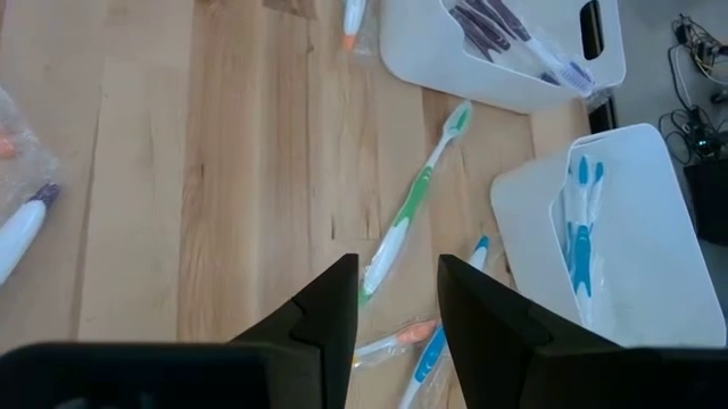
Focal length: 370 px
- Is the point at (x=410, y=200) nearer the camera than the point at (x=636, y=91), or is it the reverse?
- The point at (x=410, y=200).
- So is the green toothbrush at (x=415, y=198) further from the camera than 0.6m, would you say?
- No.
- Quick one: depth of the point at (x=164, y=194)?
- 0.210m.
